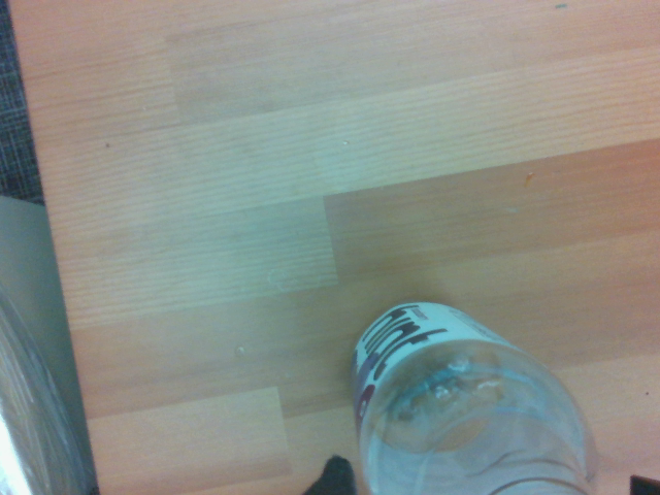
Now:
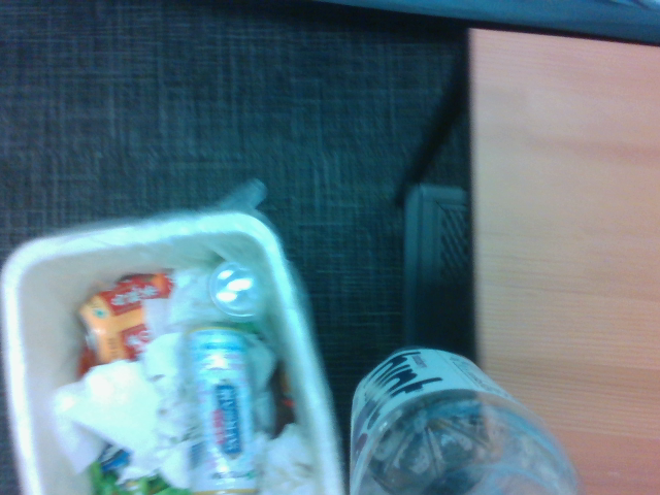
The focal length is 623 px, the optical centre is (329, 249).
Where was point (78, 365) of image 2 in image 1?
out of view
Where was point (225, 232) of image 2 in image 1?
out of view
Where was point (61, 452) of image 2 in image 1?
out of view
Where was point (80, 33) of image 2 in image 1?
out of view
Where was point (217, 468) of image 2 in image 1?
out of view
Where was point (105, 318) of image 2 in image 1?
out of view
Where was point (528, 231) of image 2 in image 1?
[82, 91]
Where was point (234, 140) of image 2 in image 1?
out of view
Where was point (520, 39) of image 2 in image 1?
out of view
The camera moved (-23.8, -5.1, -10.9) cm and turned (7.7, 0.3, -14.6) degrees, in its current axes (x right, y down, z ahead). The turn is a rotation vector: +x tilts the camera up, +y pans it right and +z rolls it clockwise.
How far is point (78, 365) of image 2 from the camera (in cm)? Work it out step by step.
In image 1: out of view, so can't triangulate
Depth ≈ 59.2 cm
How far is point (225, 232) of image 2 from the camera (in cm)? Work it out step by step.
In image 1: out of view, so can't triangulate
Depth ≈ 50.3 cm
